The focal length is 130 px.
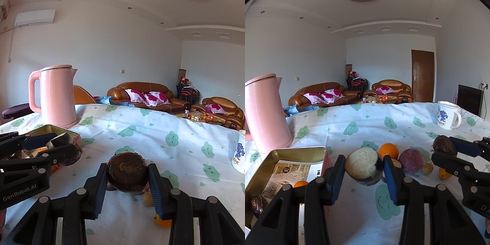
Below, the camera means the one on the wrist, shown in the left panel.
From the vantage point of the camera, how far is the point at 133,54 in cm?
294.9

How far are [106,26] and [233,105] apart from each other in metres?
3.81

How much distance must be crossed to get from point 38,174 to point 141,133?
13.62 inches

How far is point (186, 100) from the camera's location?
3593mm

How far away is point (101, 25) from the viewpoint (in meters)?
2.25

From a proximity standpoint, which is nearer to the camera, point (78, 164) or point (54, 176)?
point (54, 176)

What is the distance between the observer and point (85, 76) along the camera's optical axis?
8.158ft

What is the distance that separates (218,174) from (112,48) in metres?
3.02

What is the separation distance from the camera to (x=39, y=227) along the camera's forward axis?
3.8 centimetres

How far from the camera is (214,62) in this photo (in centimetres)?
302.3

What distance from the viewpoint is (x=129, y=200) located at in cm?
17.5

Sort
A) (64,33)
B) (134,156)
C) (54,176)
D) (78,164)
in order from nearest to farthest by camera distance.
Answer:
(134,156), (54,176), (78,164), (64,33)

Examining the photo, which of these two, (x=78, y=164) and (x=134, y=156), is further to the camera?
(x=78, y=164)

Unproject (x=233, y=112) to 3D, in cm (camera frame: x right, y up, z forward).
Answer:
(289.8, 35.6, 246.8)

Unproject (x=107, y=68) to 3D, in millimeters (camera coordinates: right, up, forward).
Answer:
(-331, 1205, 2706)

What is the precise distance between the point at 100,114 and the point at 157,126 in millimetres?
220

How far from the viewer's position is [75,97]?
1.36 meters

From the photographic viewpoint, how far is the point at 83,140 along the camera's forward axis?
0.35 metres

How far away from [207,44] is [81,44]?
3.90 meters

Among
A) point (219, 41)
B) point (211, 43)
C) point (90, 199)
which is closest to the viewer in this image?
point (90, 199)

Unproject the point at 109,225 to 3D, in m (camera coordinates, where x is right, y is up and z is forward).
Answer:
(-0.018, -0.135, 0.131)

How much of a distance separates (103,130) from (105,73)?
2.56 m

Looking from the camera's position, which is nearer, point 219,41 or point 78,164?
point 78,164
